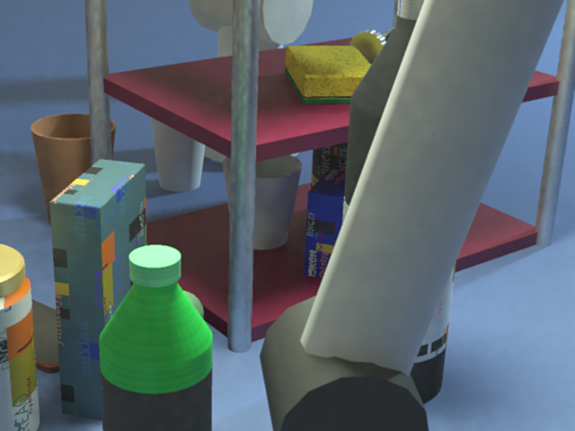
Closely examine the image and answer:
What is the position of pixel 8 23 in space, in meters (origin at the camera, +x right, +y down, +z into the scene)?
(-0.519, -0.357, 1.923)

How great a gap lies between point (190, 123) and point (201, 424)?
1.002ft

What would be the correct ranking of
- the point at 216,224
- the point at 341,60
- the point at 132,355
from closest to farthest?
the point at 132,355 < the point at 341,60 < the point at 216,224

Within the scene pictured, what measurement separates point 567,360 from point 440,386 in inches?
4.99

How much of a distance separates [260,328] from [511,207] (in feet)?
1.386

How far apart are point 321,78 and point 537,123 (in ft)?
2.167

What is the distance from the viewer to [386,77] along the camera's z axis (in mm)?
716

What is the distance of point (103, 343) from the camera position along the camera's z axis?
0.619m

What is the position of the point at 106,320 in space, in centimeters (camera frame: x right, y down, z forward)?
(-12.9, 7.5, 73.7)

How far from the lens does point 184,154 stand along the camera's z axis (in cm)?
116.8

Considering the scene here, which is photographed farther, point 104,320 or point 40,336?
point 40,336

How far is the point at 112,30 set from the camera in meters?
1.901

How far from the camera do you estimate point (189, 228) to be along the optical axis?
1.060m

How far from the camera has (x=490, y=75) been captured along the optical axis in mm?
448

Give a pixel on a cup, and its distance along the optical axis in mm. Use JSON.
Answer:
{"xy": [177, 158], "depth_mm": 1169}

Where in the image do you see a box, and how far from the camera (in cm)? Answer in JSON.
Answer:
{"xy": [92, 270], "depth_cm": 72.0}

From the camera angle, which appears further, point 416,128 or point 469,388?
point 469,388

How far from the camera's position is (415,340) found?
504mm

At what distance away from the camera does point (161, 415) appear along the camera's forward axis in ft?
2.020
